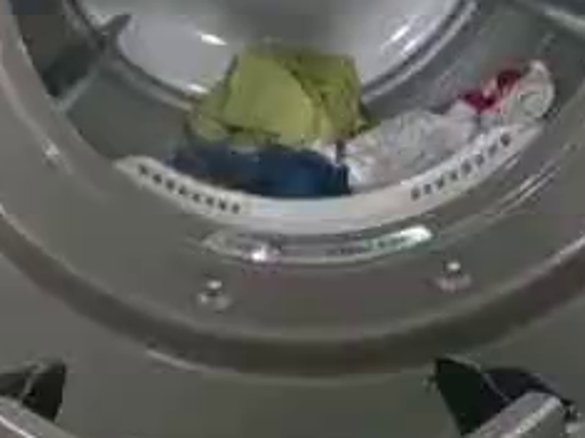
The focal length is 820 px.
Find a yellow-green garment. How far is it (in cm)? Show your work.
Location: (287, 95)
Edges: (207, 95), (359, 95)
Apparent size = 359 - 207 = 152 px
Actual size: about 2.2 cm
Distance = focal length * actual size / apparent size = 820 * 2.2 / 152 = 11.9 cm
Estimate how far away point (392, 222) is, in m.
0.061
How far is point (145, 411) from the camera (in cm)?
6.3
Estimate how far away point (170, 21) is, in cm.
12.2
